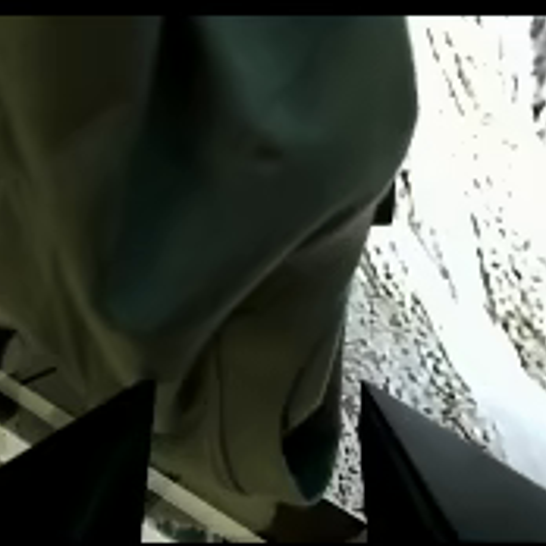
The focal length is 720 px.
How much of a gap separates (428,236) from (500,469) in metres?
0.13

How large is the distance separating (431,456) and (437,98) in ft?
0.43

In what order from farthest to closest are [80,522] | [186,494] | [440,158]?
[186,494]
[440,158]
[80,522]

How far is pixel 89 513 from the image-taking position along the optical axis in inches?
4.47

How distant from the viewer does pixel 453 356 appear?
252mm

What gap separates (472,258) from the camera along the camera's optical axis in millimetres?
234

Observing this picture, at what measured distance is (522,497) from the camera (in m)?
0.11

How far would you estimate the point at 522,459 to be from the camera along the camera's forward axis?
0.840 feet

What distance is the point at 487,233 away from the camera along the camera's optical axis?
0.23 meters

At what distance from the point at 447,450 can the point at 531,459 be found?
0.15m

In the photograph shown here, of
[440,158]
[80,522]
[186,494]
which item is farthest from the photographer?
[186,494]

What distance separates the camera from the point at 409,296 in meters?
0.25

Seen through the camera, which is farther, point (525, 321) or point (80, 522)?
point (525, 321)

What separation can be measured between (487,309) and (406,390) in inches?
1.87

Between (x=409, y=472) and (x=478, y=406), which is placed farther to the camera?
(x=478, y=406)

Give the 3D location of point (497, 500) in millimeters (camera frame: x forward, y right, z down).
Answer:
(107, 33, 34)

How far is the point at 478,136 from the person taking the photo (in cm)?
21.9

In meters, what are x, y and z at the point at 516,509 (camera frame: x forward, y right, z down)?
(0.105, 0.035, 0.034)

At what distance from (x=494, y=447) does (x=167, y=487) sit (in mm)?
163

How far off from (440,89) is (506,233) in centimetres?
4.8

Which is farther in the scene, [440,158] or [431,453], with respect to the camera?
[440,158]

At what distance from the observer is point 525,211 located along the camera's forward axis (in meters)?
0.22

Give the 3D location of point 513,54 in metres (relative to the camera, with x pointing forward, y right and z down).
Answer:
(0.206, 0.066, -0.060)
